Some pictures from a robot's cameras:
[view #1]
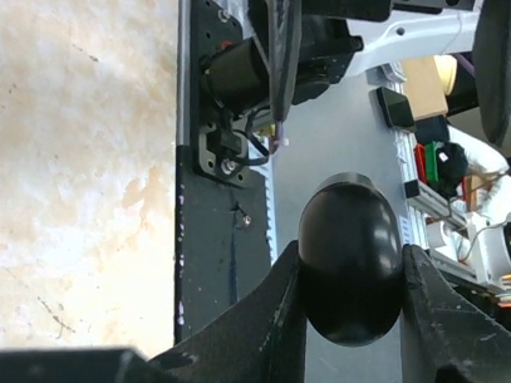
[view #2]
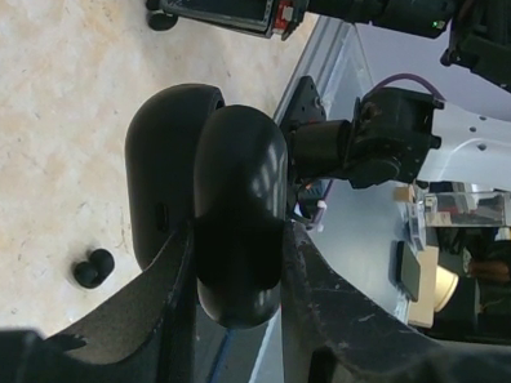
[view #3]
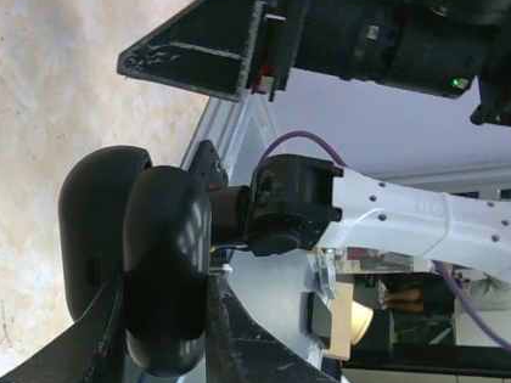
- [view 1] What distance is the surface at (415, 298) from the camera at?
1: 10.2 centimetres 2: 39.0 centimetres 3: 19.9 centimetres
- 1: 10.2 centimetres
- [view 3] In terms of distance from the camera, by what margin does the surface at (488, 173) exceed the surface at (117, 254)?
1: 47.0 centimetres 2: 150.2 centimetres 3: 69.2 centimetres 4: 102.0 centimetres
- 3: 69.2 centimetres
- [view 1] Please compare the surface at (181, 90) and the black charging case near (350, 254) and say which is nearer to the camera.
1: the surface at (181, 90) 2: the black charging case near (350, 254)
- 2: the black charging case near (350, 254)
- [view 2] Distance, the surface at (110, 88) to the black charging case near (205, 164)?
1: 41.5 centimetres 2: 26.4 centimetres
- 2: 26.4 centimetres
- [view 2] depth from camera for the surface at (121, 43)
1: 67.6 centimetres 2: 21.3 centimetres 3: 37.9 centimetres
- 3: 37.9 centimetres
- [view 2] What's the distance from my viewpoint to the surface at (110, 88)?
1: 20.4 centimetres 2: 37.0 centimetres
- 2: 37.0 centimetres
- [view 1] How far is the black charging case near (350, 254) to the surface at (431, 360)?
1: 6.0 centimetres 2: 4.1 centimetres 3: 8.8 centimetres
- 2: 4.1 centimetres
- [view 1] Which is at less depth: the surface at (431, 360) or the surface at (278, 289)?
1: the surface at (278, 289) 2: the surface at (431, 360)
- 2: the surface at (431, 360)
